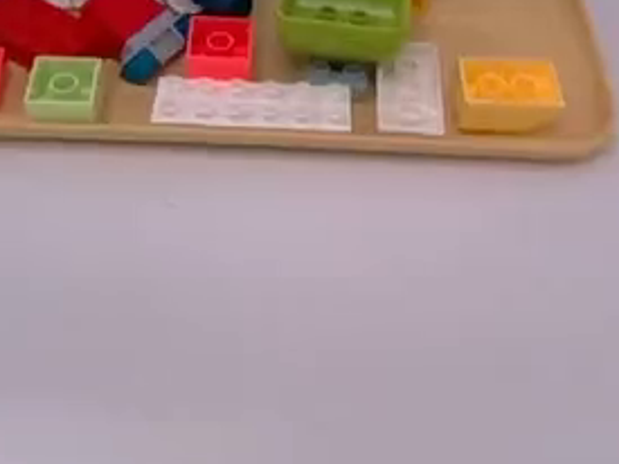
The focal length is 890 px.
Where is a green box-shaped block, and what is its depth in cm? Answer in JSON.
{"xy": [61, 93], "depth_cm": 41.2}
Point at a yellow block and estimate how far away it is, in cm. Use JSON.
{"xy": [507, 93], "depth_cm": 43.3}
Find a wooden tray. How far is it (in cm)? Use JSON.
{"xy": [516, 3], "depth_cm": 50.8}
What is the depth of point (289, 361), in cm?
35.9
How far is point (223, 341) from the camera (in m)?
0.363
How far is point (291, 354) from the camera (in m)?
0.361
